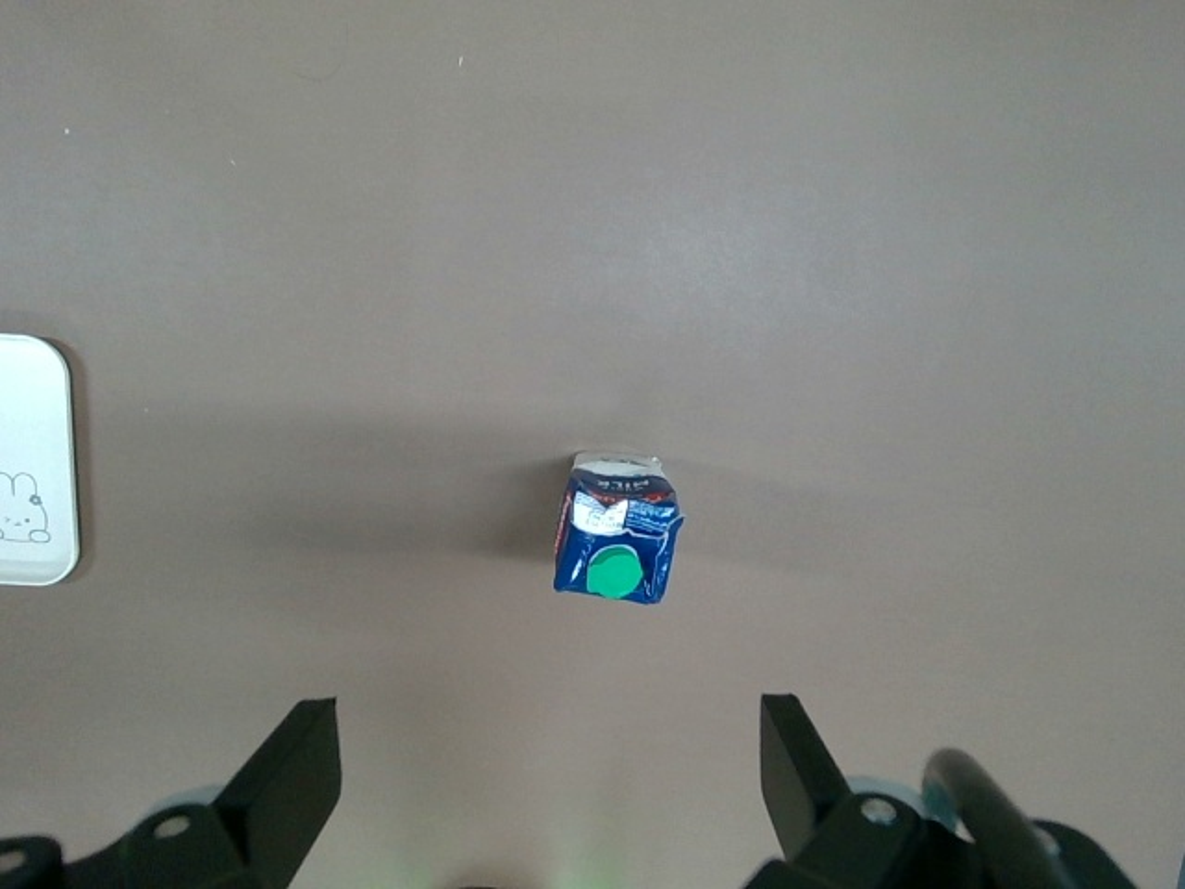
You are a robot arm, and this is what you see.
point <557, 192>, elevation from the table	0.0 cm.
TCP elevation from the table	46.3 cm.
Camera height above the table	61.5 cm.
